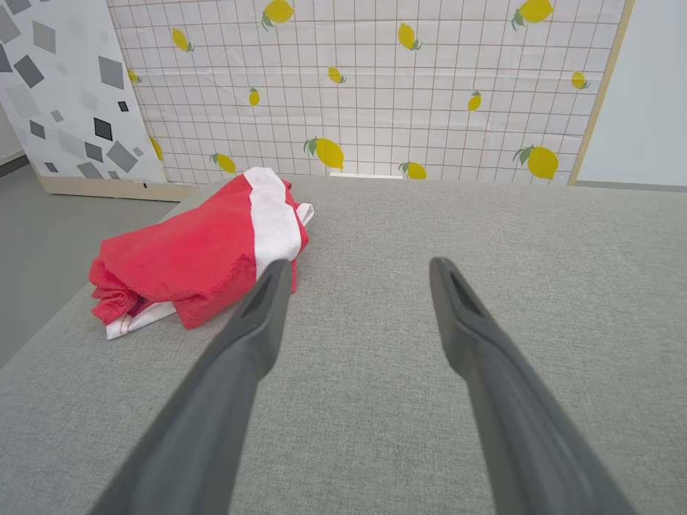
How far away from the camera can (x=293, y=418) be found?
231 millimetres

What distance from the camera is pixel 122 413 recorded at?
0.241 metres

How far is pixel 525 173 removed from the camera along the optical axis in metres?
0.945

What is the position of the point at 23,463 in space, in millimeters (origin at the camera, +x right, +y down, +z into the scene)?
(-211, 136, 224)

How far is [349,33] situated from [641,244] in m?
0.762

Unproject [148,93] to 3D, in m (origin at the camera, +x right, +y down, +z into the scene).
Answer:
(-0.567, -0.478, 0.985)

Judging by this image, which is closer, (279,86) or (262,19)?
(262,19)

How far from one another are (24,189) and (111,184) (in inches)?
20.84

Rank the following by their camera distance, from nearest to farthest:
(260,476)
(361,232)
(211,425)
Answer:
(211,425), (260,476), (361,232)

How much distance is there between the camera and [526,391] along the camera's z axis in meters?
0.067

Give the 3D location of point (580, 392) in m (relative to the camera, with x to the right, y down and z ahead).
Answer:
(0.157, 0.090, 0.231)

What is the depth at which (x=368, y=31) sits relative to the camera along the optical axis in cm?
80.4

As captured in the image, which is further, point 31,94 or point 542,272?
point 31,94

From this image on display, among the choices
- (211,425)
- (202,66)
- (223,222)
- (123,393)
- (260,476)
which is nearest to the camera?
(211,425)

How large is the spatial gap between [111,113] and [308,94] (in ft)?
2.071

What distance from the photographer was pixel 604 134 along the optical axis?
0.993 metres

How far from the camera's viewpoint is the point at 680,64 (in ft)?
2.807

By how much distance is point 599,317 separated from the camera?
0.274 meters

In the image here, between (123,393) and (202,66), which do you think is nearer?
(123,393)

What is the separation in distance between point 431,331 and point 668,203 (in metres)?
0.397

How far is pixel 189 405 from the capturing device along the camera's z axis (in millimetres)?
63

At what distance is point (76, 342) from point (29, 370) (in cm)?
3.9

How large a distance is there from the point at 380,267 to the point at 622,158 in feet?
3.651
